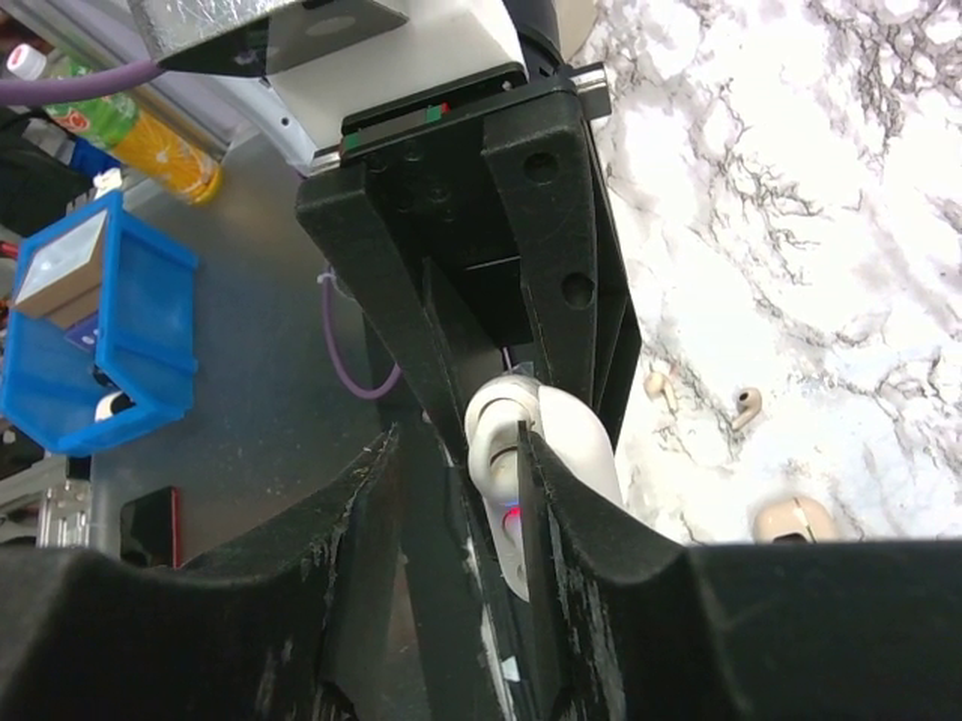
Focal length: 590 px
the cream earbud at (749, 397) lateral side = right
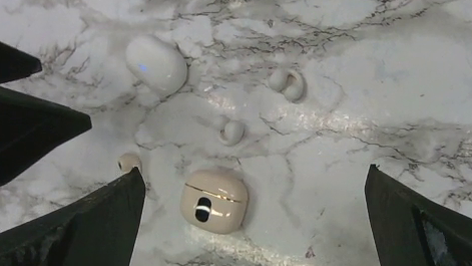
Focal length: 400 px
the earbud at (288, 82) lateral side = right
